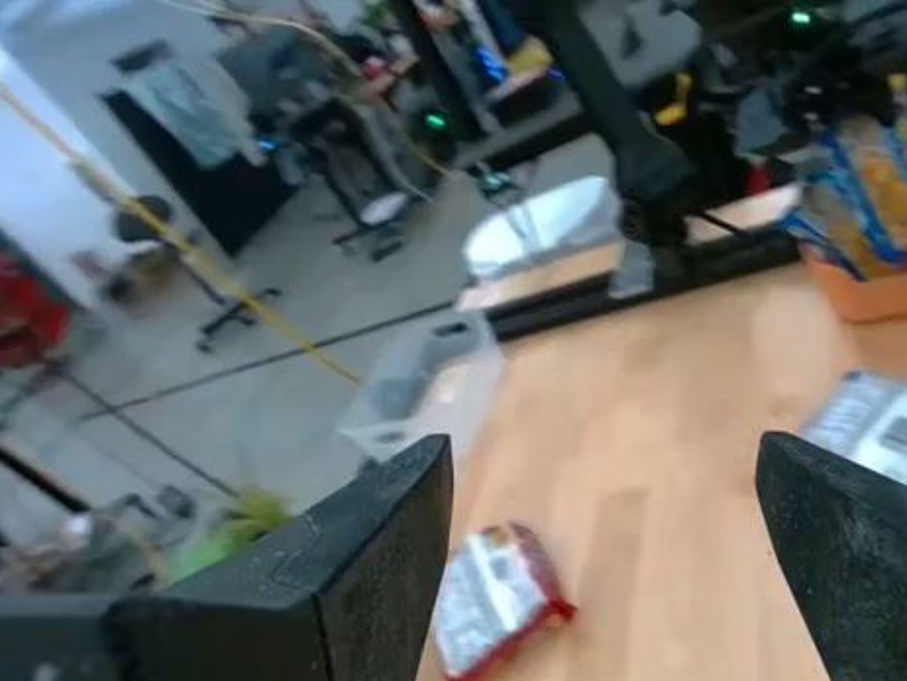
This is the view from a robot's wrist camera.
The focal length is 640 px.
- whats the distance gripper tips -> the packet at (902, 424)
Report lengths in centimeters. Write numbers in words.
- Forty centimetres.
